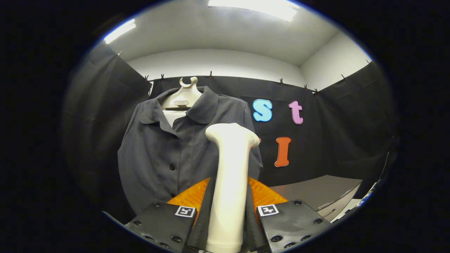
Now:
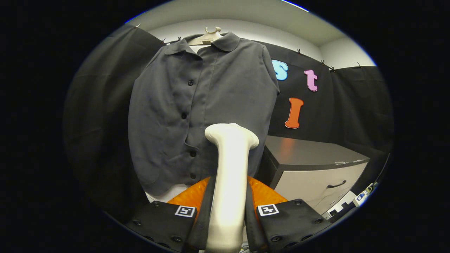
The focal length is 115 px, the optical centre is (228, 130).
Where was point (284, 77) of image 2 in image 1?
[269, 117]
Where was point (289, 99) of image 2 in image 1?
[276, 139]
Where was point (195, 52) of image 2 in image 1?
[170, 125]
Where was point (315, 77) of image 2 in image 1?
[299, 108]
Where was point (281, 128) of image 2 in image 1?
[271, 168]
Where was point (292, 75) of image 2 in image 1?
[277, 112]
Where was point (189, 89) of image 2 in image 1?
[172, 174]
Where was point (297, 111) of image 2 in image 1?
[285, 149]
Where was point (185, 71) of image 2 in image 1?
[164, 152]
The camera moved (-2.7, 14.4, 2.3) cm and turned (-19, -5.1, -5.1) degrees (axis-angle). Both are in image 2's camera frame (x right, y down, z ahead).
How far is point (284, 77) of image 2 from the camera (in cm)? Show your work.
In image 1: (269, 117)
Lens distortion: too large to triangulate
Depth ≈ 94.1 cm
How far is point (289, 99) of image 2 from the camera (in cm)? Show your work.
In image 1: (276, 139)
Lens distortion: too large to triangulate
Depth ≈ 97.8 cm
